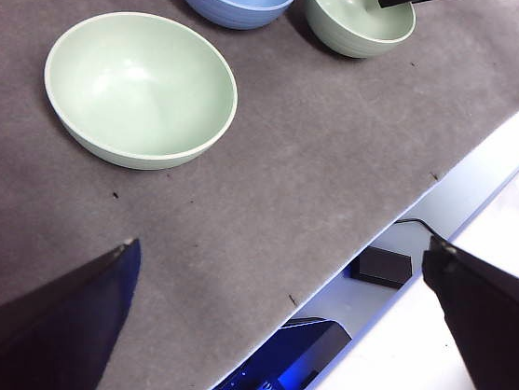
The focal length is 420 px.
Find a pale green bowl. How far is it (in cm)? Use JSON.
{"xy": [142, 90], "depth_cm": 37.0}
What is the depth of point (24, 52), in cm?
35.4
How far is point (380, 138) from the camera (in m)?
0.458
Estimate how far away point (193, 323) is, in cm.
30.0
